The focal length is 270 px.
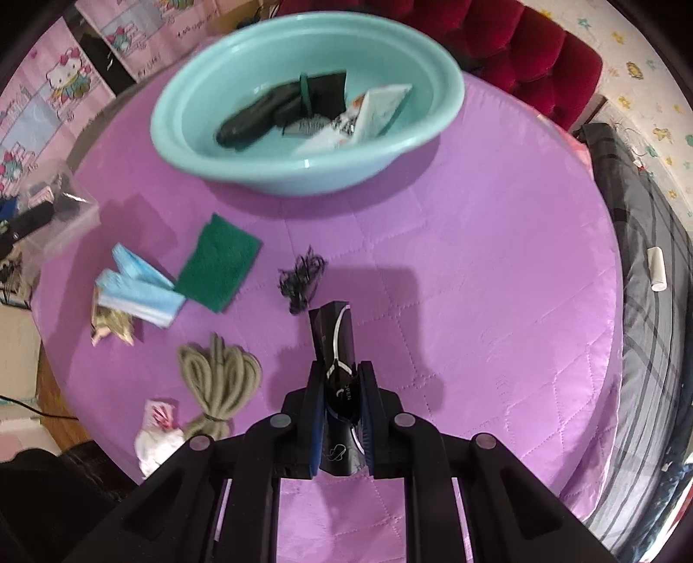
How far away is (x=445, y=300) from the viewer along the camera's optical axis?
0.623 feet

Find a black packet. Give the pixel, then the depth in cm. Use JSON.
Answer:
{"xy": [335, 342], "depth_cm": 11.6}

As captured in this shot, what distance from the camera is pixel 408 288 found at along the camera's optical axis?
0.634 ft

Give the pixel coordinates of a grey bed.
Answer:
(649, 260)

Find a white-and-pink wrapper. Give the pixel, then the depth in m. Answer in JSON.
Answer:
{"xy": [158, 433], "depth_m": 0.150}

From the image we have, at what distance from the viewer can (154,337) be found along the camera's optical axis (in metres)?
0.20

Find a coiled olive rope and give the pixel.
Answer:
(218, 374)

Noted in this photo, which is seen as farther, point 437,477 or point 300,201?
point 300,201

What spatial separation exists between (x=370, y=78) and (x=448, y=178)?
154mm

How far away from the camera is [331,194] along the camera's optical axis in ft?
0.69

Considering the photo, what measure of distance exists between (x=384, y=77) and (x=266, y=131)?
14.5 centimetres

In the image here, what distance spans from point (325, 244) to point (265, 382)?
11.5cm

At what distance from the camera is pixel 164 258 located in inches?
8.16

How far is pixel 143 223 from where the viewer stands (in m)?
0.21

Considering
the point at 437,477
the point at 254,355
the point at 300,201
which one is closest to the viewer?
the point at 437,477

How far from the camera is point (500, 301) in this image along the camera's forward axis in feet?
0.61

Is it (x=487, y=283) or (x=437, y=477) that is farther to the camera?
(x=487, y=283)

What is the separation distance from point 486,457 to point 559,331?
0.645ft

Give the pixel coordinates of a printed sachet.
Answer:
[108,325]

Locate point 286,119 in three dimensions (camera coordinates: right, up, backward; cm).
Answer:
(-5.3, 17.4, -21.0)

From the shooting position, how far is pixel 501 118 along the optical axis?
0.745 feet

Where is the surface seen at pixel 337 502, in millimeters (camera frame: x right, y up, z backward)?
(-3, -157, -165)
